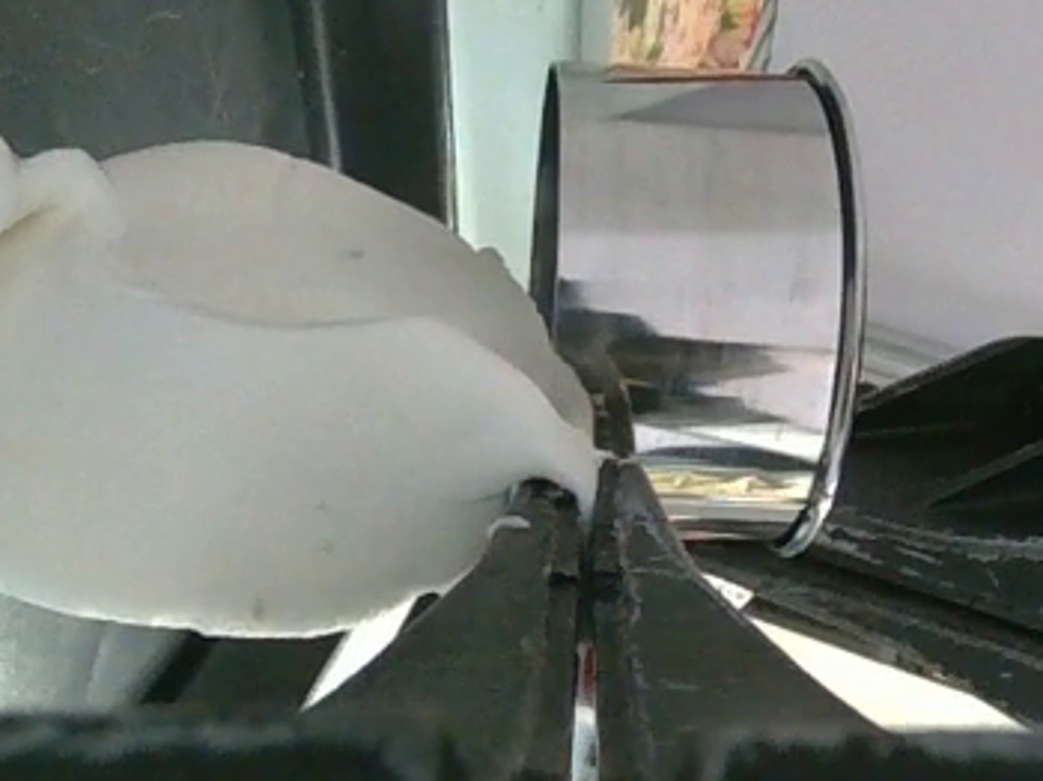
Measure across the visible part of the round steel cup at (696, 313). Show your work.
Actual size ≈ 6.1 cm
Opposite edges: (694, 536), (700, 74)
Size in the image = √((700 - 694)² + (536 - 74)²) = 462 px
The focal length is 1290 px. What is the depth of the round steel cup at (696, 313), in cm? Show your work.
Depth = focal length · actual size / size in the image = 1290 · 6.1 / 462 = 17.0 cm
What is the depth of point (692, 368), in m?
0.156
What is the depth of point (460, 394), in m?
0.129
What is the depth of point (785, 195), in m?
0.157
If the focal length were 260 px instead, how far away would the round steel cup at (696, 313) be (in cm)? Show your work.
Depth = focal length · actual size / size in the image = 260 · 6.1 / 462 = 3.4 cm
